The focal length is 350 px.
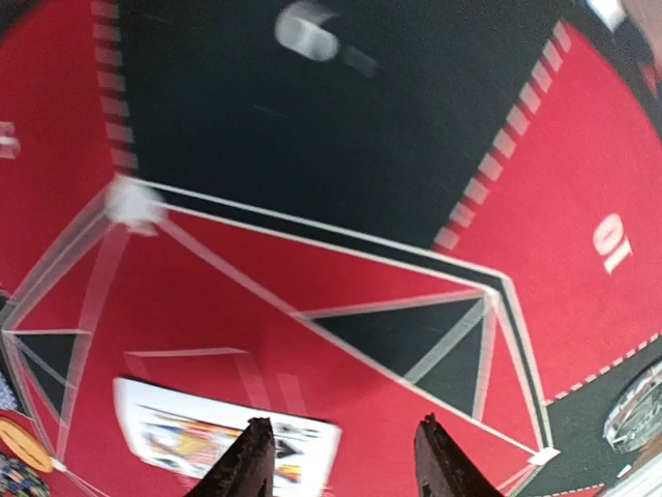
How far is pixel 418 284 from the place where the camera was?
96 mm

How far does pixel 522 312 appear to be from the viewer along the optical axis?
100mm

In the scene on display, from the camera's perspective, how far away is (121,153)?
0.081 m

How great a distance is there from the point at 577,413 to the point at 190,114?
0.606 feet

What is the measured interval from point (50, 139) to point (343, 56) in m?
0.092

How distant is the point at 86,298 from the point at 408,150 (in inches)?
4.50

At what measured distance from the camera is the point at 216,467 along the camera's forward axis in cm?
6.5

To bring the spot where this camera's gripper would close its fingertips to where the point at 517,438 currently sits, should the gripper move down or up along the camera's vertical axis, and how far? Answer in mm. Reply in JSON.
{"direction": "down", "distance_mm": 26}

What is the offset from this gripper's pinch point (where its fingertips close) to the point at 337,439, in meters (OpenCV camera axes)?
(-0.002, 0.017, 0.028)

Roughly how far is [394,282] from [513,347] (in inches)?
1.97

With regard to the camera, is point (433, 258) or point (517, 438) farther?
point (517, 438)

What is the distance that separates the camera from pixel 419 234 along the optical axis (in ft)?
0.298

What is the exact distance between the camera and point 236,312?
100 millimetres

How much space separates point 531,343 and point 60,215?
16.3 centimetres

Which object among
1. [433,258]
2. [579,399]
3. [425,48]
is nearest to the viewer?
[425,48]

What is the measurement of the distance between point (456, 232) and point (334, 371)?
0.057 metres

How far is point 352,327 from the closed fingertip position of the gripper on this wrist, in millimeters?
33

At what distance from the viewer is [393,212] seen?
88 mm

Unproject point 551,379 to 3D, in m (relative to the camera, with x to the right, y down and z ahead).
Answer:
(0.081, 0.047, 0.112)

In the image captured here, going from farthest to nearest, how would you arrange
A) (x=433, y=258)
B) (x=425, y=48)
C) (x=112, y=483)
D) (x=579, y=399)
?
(x=112, y=483) > (x=579, y=399) > (x=433, y=258) > (x=425, y=48)

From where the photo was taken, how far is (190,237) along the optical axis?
0.298 feet

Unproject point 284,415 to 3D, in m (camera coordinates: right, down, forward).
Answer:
(-0.020, 0.057, 0.116)

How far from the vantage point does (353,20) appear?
7.0 cm

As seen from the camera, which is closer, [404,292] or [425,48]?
[425,48]

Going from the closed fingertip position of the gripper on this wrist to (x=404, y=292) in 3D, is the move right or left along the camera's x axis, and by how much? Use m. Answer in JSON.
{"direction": "right", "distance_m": 0.017}

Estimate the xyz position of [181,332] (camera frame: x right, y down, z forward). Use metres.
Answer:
(-0.051, 0.024, 0.103)

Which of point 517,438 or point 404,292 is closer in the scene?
point 404,292
